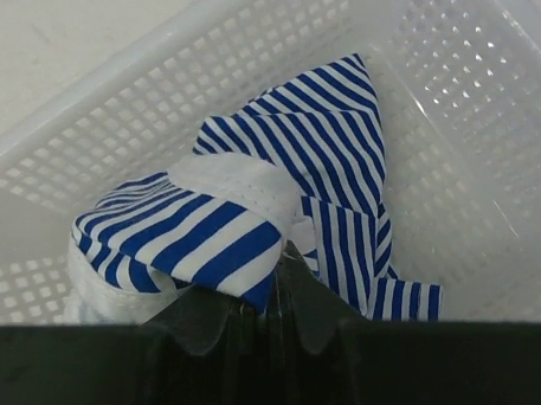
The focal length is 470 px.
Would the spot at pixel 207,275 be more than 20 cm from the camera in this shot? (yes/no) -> no
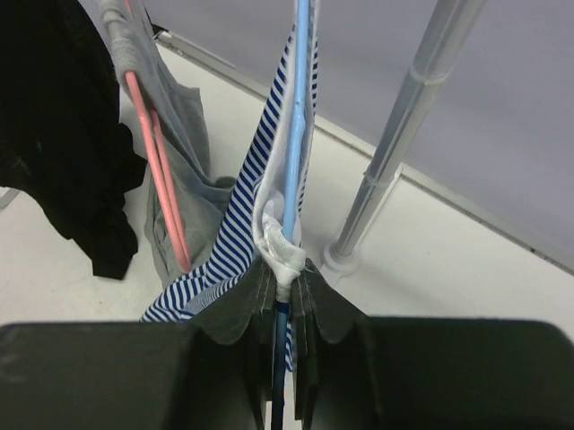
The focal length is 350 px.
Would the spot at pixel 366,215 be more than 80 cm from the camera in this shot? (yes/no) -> no
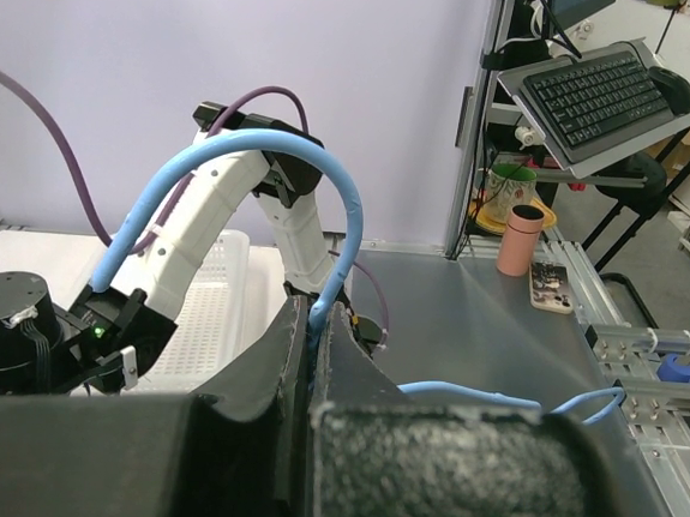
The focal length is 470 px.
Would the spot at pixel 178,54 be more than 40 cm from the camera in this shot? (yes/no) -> yes
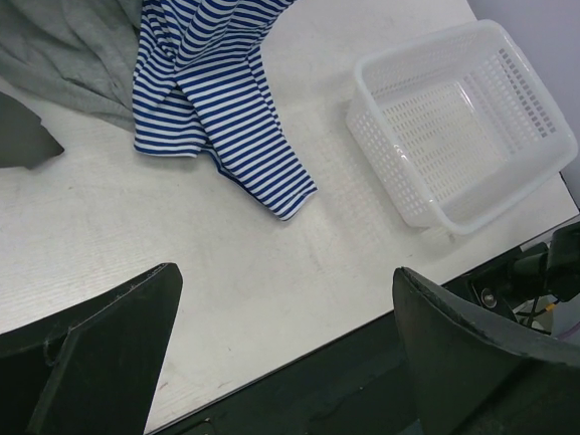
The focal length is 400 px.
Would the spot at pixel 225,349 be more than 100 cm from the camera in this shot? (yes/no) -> no
